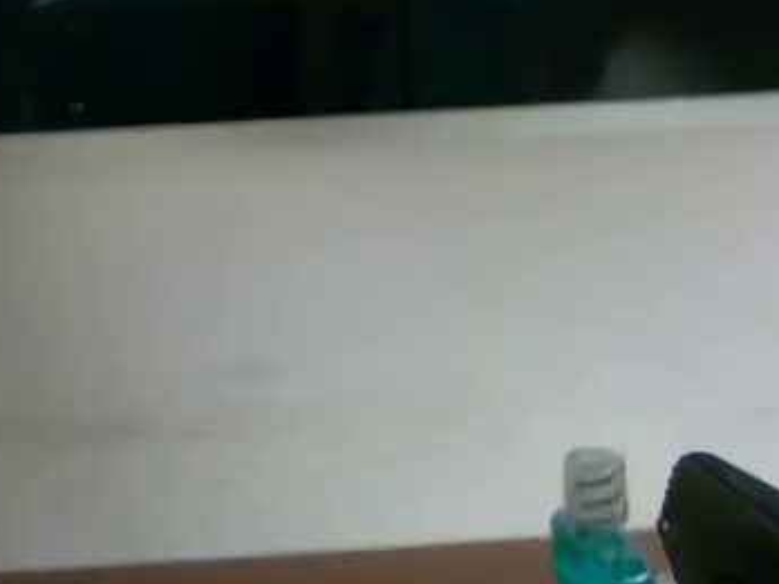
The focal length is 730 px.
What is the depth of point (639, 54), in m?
0.675
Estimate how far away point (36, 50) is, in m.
0.665
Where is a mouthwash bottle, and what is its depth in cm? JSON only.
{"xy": [601, 571], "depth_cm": 37.1}
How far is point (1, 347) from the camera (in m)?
0.636
